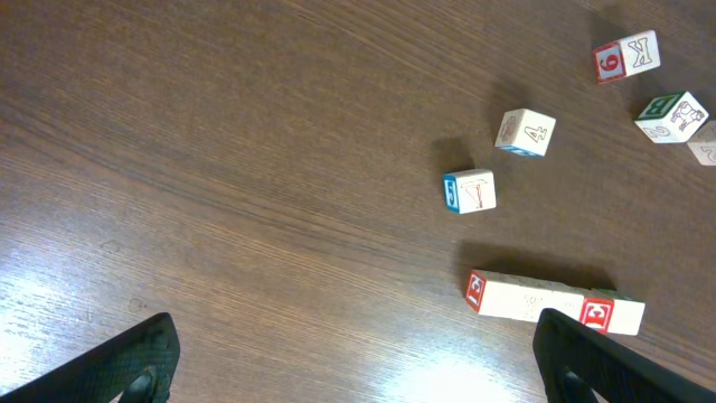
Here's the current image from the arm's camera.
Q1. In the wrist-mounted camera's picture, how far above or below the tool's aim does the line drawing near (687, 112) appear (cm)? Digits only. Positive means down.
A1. -0.8

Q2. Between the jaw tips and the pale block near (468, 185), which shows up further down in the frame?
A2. the jaw tips

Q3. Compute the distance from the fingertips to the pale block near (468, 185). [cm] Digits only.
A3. 21.0

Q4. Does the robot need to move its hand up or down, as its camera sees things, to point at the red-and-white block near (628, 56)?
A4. up

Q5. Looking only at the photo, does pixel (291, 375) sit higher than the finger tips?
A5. no

